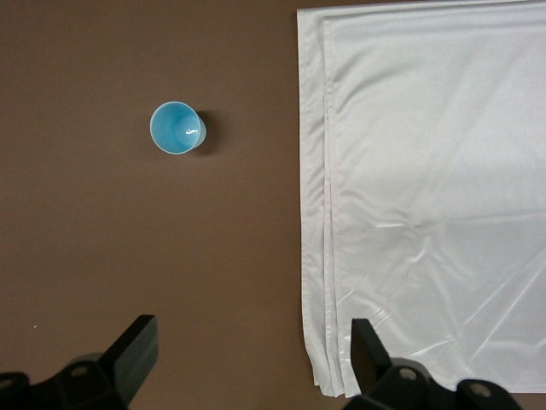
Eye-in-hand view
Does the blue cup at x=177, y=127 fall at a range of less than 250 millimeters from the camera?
no
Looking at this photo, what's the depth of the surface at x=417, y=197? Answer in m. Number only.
0.58
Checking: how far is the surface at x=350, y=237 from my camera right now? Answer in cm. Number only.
59
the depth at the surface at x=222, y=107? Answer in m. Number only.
0.56
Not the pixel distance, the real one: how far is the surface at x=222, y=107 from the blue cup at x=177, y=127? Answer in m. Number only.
0.09
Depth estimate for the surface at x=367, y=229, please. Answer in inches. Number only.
23
